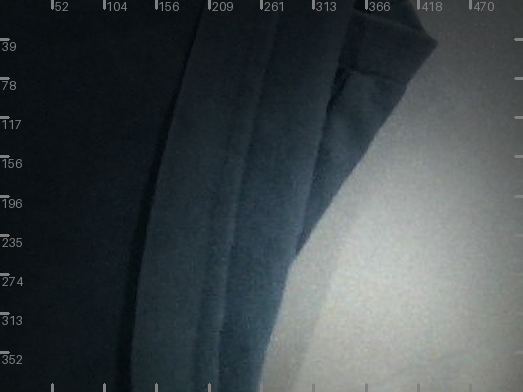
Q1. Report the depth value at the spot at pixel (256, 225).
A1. 16.8 cm

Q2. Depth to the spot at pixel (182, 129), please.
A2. 16.8 cm

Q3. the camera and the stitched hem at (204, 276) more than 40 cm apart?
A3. no

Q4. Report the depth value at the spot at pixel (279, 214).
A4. 17.0 cm

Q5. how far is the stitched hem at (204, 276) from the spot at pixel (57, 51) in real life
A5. 6.8 cm

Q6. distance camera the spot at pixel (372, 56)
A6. 18.0 cm

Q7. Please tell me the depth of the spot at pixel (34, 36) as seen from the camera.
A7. 16.4 cm

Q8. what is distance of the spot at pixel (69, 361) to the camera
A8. 15.3 cm

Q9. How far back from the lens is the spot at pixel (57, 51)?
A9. 16.5 cm

